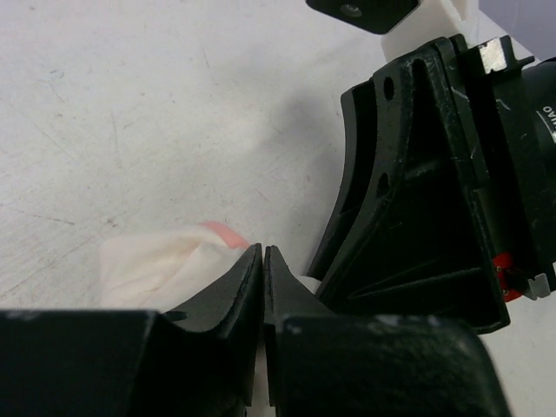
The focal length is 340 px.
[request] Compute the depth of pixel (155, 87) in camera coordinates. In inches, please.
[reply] 8.1 in
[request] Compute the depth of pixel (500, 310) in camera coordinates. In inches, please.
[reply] 4.6 in
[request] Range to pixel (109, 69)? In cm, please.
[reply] 20.0 cm
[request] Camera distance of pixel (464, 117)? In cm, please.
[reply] 10.5 cm
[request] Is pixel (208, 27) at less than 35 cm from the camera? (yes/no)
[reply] yes
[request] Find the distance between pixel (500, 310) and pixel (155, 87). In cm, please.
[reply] 20.8 cm
